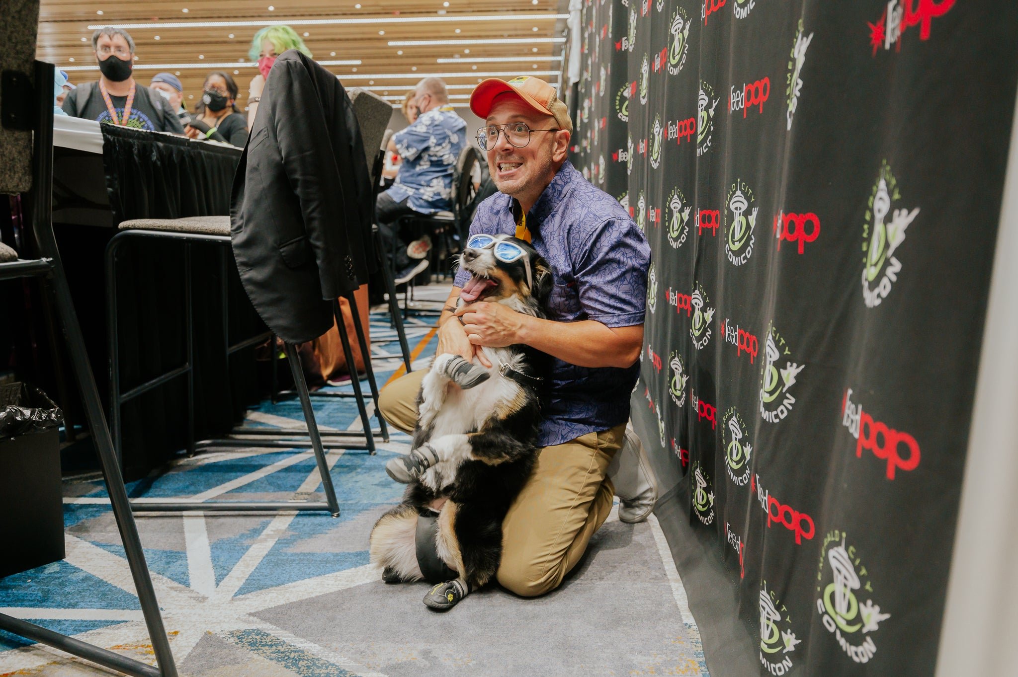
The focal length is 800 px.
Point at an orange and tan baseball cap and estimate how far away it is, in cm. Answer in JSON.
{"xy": [525, 93], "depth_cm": 182.2}
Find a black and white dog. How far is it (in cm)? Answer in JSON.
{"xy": [468, 439], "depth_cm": 170.3}
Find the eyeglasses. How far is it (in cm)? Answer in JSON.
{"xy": [510, 132], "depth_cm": 185.8}
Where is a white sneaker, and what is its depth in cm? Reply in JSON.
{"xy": [633, 480], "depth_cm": 208.1}
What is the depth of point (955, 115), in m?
0.957
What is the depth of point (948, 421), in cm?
98.2
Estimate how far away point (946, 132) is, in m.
0.965
